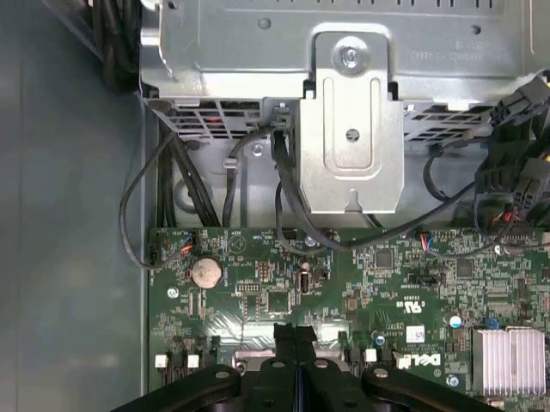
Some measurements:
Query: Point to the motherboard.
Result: (387, 284)
